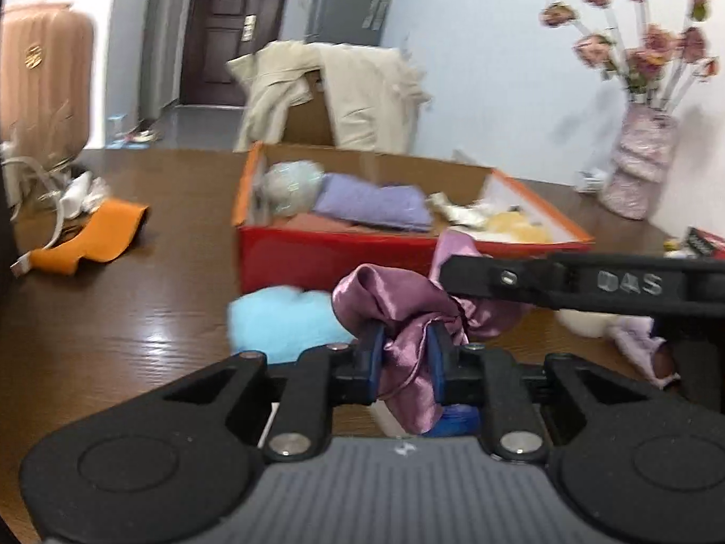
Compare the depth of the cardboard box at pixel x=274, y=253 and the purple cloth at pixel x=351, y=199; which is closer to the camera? The cardboard box.
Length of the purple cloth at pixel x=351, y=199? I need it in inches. 5.2 in.
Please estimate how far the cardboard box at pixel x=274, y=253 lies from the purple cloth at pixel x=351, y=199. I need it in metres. 0.171 m.
